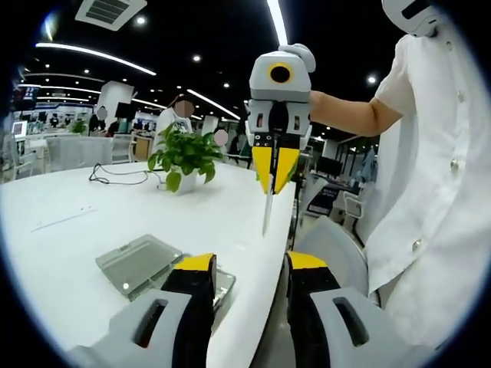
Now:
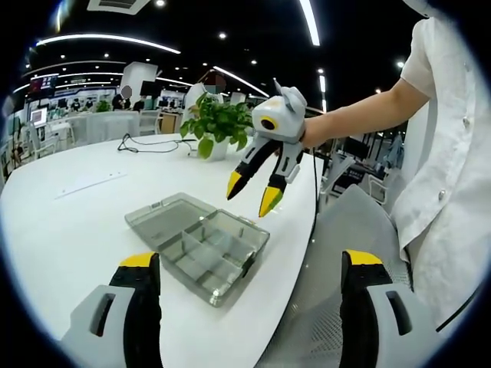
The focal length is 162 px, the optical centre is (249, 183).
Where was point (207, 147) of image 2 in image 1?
[175, 180]
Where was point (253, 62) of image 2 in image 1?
[225, 85]
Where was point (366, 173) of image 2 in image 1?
[340, 190]
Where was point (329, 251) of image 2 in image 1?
hidden
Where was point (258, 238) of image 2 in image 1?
[225, 282]
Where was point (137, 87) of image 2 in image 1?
[113, 109]
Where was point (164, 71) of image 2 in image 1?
[140, 93]
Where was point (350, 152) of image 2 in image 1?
[323, 171]
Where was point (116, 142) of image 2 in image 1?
[88, 170]
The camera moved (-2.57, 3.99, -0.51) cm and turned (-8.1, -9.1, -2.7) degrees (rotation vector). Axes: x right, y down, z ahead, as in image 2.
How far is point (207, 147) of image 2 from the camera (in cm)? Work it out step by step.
Match in image 1: (175, 180)
Lens distortion: too large to triangulate
Depth by eye ≈ 67.7 cm
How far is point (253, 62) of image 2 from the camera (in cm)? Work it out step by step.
Match in image 1: (225, 85)
Lens distortion: too large to triangulate
Depth by eye ≈ 375.2 cm
